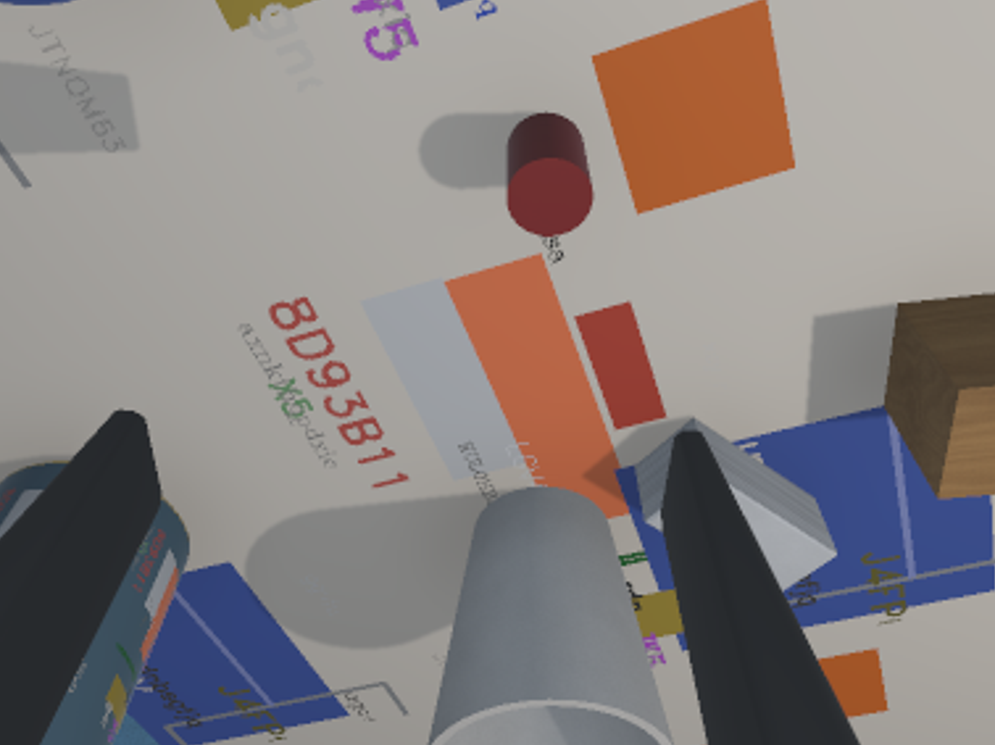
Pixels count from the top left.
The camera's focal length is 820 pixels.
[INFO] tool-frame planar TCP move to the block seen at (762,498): Right by 3.8 inches; down by 4.8 inches.
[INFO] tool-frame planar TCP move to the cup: Right by 0.9 inches; down by 5.3 inches.
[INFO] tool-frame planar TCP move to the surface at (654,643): Right by 3.0 inches; down by 9.2 inches.
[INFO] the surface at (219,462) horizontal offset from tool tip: Left by 3.6 inches.
